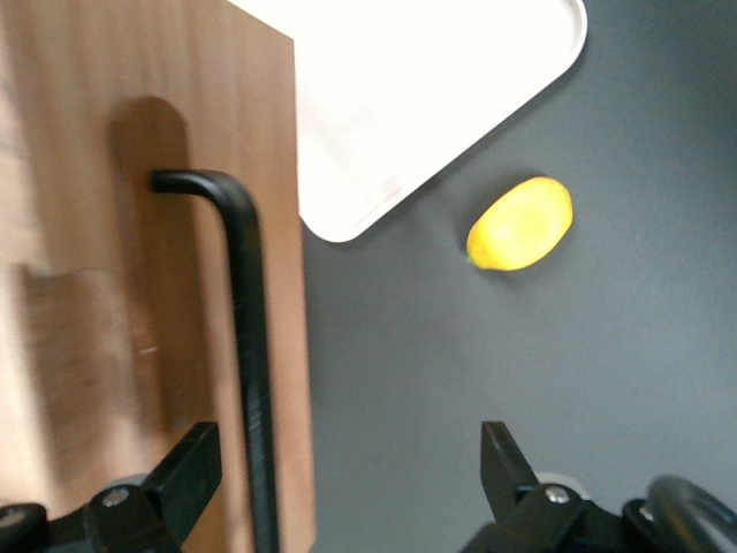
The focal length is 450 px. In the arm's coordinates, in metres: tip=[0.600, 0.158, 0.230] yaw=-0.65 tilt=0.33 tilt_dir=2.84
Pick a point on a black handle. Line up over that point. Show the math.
Black handle: pixel (221, 189)
Spot straight below the gripper: (452, 272)
Gap right in the image ≈ -0.033 m
Gap up in the image ≈ 0.083 m
Image right, in the arm's axes = (cos(yaw), sin(yaw)) = (cos(-0.65), sin(-0.65)) = (0.796, -0.605)
Image up, in the arm's axes = (-sin(yaw), cos(yaw)) = (0.605, 0.796)
Move = gap right × image right + gap up × image up = -0.033 × (0.796, -0.605) + 0.083 × (0.605, 0.796) = (0.024, 0.086) m
Goal = tip + move = (0.600, 0.158) + (0.024, 0.086) = (0.624, 0.244) m
Length of the move = √(0.024² + 0.086²) = 0.089 m
Already lined up (within 0.02 m)? 0.089 ≥ 0.02, so no
